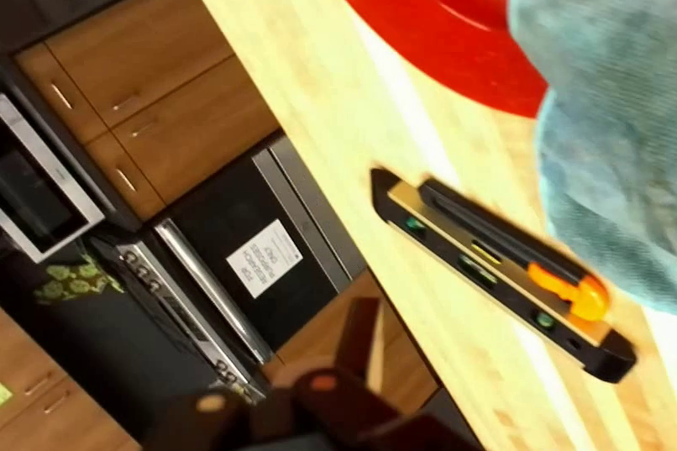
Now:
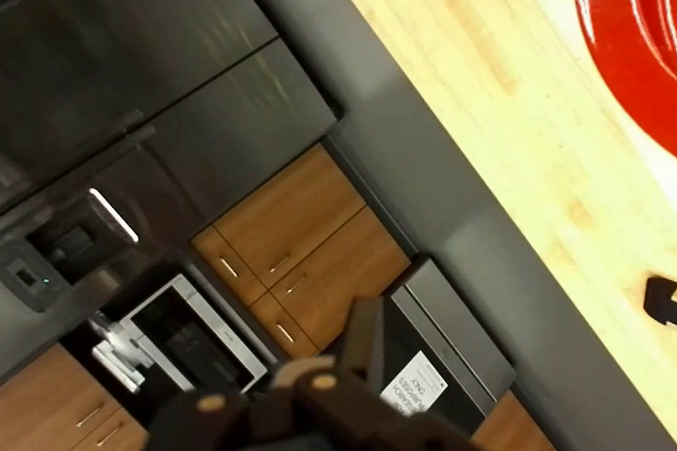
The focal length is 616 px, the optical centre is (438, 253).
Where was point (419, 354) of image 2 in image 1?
[276, 223]
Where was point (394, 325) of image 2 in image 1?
[251, 188]
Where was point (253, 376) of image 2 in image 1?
[87, 220]
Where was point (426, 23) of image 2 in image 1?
out of view
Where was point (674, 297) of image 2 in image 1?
[391, 194]
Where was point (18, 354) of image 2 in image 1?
out of view
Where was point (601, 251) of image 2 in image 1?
[333, 130]
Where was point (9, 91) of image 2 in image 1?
out of view
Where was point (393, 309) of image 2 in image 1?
[253, 172]
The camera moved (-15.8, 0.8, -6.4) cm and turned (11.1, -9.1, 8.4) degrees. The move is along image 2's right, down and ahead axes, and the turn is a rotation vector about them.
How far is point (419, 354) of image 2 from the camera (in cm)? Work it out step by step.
In image 1: (276, 223)
Lens distortion: small
Without the rotation = (276, 223) rotated by (-11.1, 9.1, -8.4) degrees = (382, 359)
Parallax in x = 382 − 419 = -37 px
Pixels from centre = 382 − 438 = -56 px
Depth = (focal length × move right − pixels from centre × move ahead) / parallax = (616 × (-15.8) − (-56) × (-6.4)) / (-37) = (-9732.8 − 358.4) / (-37) = -10091.2 / (-37) = 272.7 cm
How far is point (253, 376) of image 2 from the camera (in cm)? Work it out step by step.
In image 1: (87, 220)
Lens distortion: small
Without the rotation = (87, 220) rotated by (-11.1, 9.1, -8.4) degrees = (210, 380)
Parallax in x = 210 − 253 = -43 px
Pixels from centre = 210 − 438 = -228 px
Depth = (focal length × move right − pixels from centre × move ahead) / parallax = (616 × (-15.8) − (-228) × (-6.4)) / (-43) = (-9732.8 − 1459.2) / (-43) = -11192 / (-43) = 260.3 cm
